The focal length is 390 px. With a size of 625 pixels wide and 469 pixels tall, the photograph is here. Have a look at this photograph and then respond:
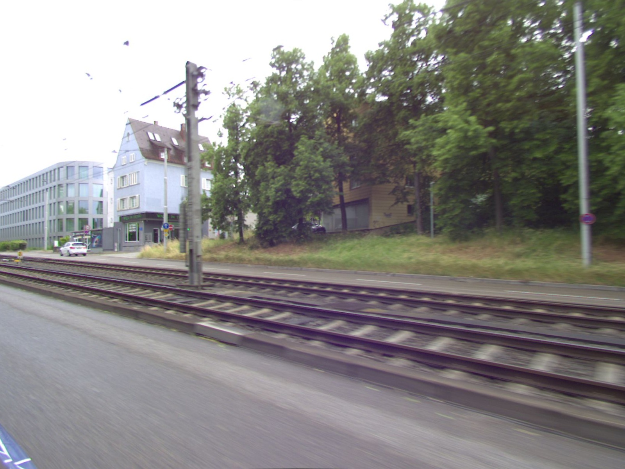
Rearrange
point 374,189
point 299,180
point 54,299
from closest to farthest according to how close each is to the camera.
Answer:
point 54,299, point 299,180, point 374,189

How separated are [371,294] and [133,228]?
154 feet

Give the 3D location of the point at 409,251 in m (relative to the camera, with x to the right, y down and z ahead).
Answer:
(5.46, 0.91, 22.13)

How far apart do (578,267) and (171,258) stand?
96.1ft

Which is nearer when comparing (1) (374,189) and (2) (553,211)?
(2) (553,211)

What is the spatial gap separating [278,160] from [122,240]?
110 feet

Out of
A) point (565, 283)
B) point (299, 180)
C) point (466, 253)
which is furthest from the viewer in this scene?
point (299, 180)

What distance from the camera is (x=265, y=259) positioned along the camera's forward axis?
25.9 m

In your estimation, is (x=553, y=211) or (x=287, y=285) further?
(x=553, y=211)

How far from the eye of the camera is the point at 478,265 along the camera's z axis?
682 inches

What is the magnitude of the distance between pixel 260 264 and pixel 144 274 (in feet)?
31.2

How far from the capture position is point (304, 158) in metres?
25.9

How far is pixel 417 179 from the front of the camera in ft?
99.7

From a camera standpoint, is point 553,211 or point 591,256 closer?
point 591,256

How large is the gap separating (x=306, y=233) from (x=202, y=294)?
18.3m

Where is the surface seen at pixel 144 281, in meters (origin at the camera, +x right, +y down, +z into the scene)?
(-6.41, 1.74, 14.68)

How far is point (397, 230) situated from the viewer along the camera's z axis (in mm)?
34008

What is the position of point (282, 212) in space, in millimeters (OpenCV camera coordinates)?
(-2123, -1483, 27065)

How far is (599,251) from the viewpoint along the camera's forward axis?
55.0 feet

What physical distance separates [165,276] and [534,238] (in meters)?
17.3

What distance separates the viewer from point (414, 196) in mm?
30427

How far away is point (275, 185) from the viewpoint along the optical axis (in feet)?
89.1

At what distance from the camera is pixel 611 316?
790cm
